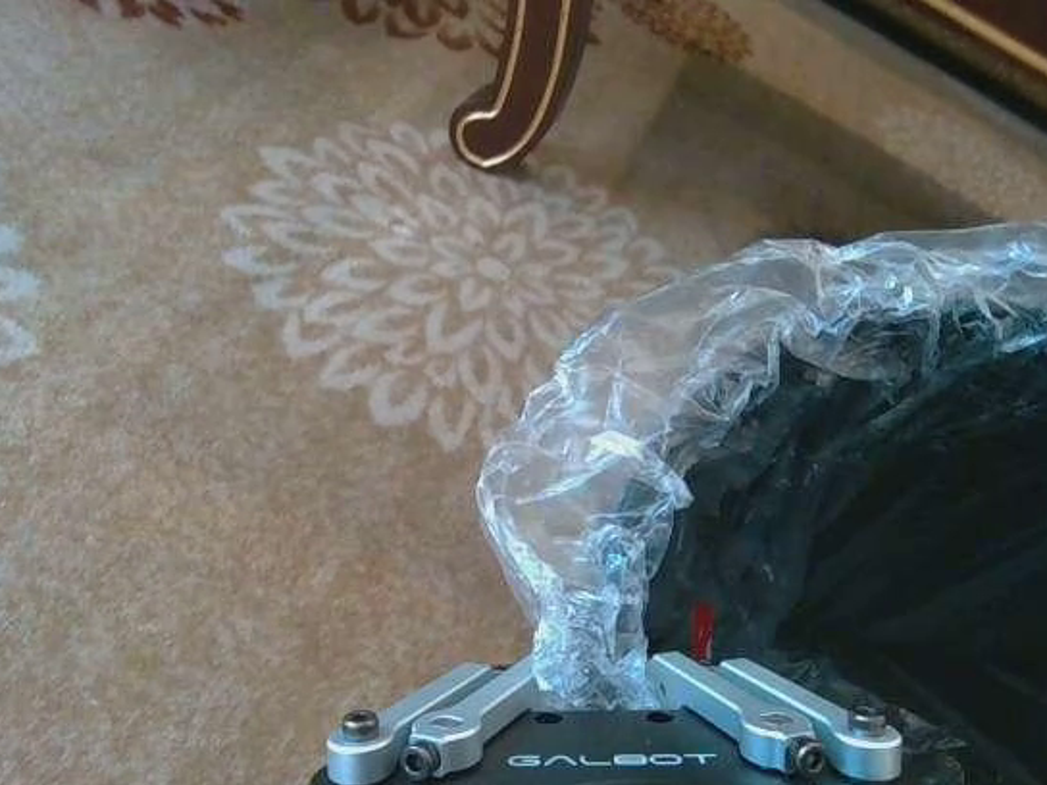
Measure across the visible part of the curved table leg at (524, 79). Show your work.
Actual size: about 6.8 cm
Edges: (498, 66), (564, 99)
Apparent size = sqrt((564 - 498)^2 + (99 - 66)^2) = 74 px
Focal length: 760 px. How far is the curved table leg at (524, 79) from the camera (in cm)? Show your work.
Distance = focal length * actual size / apparent size = 760 * 6.8 / 74 = 69.8 cm
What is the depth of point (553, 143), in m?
0.87
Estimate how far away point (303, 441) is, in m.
0.52
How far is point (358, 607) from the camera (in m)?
0.47
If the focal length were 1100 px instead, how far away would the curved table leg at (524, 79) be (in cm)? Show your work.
Distance = focal length * actual size / apparent size = 1100 * 6.8 / 74 = 101.1 cm
